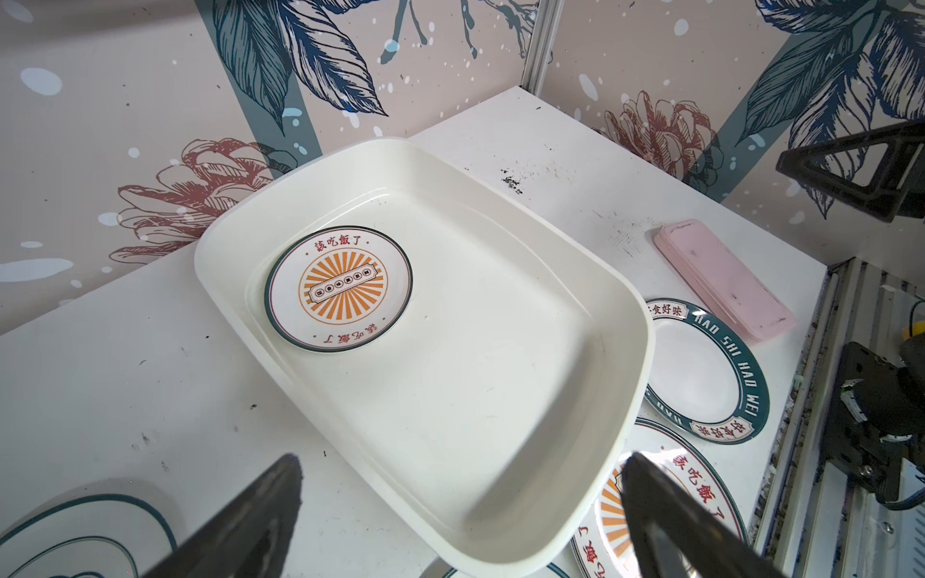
<question>Which of the two, the cream plastic bin at (477, 412) or the pink case at (727, 285), is wider in reality? Format: JSON</question>
<answer>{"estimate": "cream plastic bin"}</answer>
<question>quick one: in the image, would the pink case at (727, 285) go down or up to get to the cream plastic bin at (477, 412)? Format: JSON</question>
<answer>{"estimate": "down"}</answer>
<question>Pick the cream plastic bin at (477, 412) as your reference: is the pink case at (727, 285) to the left or to the right in the frame? Format: JSON</question>
<answer>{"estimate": "right"}</answer>
